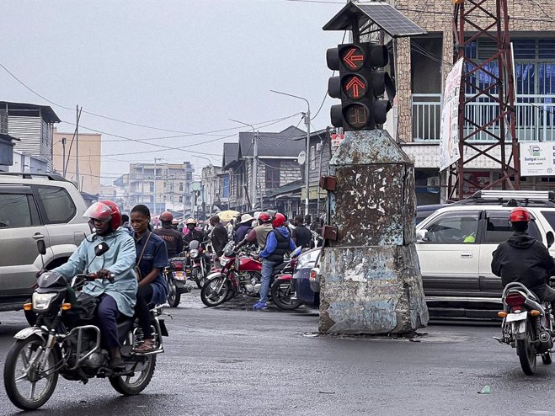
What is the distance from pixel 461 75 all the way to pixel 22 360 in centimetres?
1768

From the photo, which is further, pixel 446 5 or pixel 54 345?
pixel 446 5

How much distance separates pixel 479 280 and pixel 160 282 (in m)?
8.08

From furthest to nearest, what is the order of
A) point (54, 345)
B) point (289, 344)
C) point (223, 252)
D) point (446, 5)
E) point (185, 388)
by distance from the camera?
point (446, 5) > point (223, 252) > point (289, 344) > point (185, 388) > point (54, 345)

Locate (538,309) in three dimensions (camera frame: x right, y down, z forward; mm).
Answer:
(2644, 1028, 10408)

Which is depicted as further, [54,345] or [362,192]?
[362,192]

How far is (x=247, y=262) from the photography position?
20.3 metres

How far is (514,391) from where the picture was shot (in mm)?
9286

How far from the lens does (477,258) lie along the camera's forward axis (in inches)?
640

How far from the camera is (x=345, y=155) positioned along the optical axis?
1408 cm

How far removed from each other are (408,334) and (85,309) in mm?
6680

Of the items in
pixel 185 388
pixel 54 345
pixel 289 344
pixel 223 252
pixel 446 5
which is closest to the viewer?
pixel 54 345

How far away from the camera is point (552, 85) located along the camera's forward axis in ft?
101

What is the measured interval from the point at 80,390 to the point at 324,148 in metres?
49.1

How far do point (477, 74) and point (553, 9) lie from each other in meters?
2.86

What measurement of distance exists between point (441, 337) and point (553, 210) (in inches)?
135

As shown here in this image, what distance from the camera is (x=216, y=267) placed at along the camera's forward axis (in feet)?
78.3

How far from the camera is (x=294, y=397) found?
8718 mm

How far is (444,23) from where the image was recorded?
96.3 feet

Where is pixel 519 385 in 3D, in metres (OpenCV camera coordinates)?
(2.28, 1.67, 9.68)

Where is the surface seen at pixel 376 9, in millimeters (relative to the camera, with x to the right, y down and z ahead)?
(1404, -2826, 14657)

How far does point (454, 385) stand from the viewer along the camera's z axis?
31.4 feet

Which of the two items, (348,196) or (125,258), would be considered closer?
(125,258)
